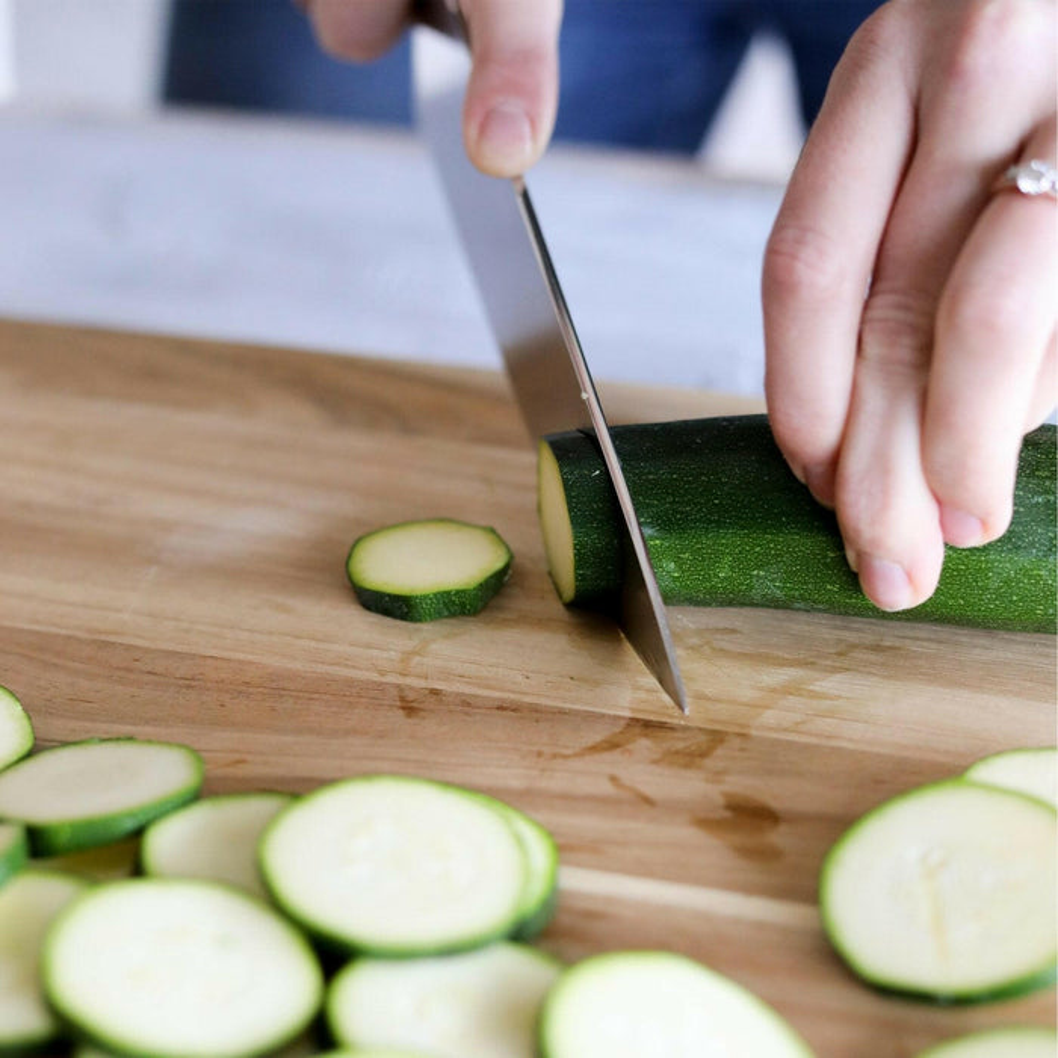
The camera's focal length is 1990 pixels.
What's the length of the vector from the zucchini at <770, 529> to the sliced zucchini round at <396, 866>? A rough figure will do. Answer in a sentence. The estimated distance from the sliced zucchini round at <396, 866> to the zucchini at <770, 529> is 144mm.
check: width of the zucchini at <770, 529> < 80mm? Yes
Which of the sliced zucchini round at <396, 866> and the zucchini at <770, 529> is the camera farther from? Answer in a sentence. In terms of distance to the camera, between the sliced zucchini round at <396, 866> and the zucchini at <770, 529> the larger belongs to the zucchini.
